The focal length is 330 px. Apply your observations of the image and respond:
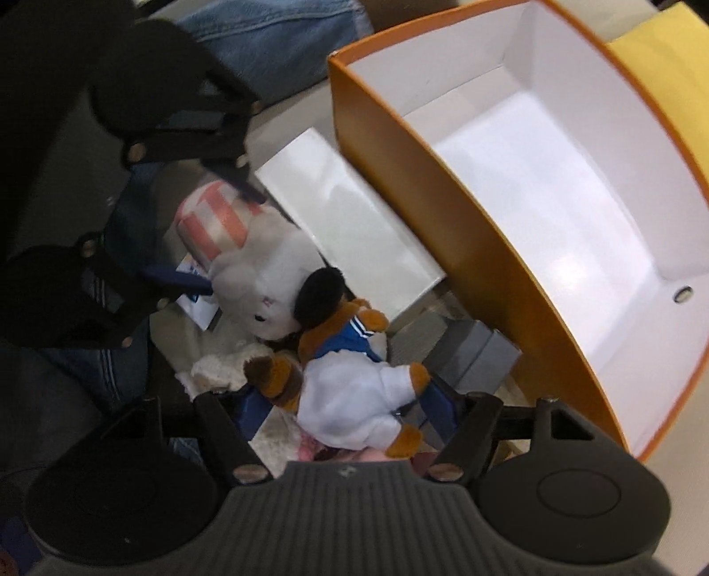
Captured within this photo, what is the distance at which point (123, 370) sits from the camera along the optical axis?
0.242 m

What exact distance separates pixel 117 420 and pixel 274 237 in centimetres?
13.1

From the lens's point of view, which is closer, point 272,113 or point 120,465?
point 120,465

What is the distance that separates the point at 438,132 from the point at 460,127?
0.073ft

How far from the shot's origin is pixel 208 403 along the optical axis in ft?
0.275

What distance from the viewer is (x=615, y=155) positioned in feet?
0.732

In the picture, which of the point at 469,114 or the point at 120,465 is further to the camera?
the point at 469,114

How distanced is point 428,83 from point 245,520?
29.0 centimetres

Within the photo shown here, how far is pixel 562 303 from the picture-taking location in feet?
0.773

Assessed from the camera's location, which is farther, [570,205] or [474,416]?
[570,205]

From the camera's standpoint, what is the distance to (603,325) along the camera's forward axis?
0.234m

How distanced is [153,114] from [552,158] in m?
0.305

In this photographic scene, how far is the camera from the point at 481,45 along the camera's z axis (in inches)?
8.23

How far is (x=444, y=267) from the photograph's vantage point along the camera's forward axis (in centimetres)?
21.6

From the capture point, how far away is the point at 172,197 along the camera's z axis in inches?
10.27

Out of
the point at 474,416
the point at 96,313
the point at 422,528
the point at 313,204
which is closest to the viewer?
the point at 422,528

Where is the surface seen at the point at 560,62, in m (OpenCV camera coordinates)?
(0.189, -0.218, 0.201)

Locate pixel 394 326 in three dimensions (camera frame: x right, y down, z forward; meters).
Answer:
(0.029, 0.020, 0.242)

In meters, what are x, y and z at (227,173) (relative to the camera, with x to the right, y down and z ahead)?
(-0.065, -0.064, 0.154)

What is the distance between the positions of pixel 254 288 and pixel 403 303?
0.309 ft

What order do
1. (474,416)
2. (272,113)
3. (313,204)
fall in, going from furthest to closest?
(272,113)
(313,204)
(474,416)

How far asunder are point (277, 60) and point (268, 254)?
0.569 feet

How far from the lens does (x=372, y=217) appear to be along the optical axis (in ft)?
0.725
